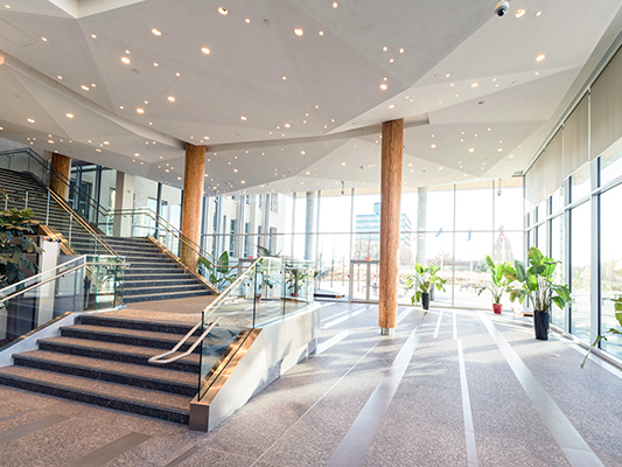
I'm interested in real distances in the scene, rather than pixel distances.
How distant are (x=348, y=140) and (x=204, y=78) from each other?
4559 millimetres

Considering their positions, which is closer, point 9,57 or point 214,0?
point 214,0

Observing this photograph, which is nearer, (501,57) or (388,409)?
(388,409)

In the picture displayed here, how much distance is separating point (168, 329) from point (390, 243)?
5051 millimetres

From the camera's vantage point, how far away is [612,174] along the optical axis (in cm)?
700

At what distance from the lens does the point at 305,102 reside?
303 inches

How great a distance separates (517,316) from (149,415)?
1284 cm

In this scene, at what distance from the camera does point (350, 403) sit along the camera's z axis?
429cm

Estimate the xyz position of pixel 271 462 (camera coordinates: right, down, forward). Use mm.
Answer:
(-314, 1808, 2924)

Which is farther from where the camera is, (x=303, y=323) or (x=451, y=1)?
(x=303, y=323)

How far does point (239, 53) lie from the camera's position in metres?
6.06

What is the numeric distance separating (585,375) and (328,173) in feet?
31.9

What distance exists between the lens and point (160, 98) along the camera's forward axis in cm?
804

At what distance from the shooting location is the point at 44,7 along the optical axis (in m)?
5.17

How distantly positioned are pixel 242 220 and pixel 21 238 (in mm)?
14357

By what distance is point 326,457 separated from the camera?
304cm

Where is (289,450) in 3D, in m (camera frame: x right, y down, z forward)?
(-0.18, 1.84, 3.15)

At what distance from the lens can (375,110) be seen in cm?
796

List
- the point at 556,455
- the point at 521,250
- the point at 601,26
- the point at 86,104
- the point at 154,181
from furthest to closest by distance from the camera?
the point at 154,181, the point at 521,250, the point at 86,104, the point at 601,26, the point at 556,455

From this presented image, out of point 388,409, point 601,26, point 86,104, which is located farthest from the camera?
point 86,104

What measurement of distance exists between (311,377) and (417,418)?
1.75 meters

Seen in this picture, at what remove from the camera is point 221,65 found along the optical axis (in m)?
6.50

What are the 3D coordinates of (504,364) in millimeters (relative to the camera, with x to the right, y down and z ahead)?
(3254, 2208, 6309)
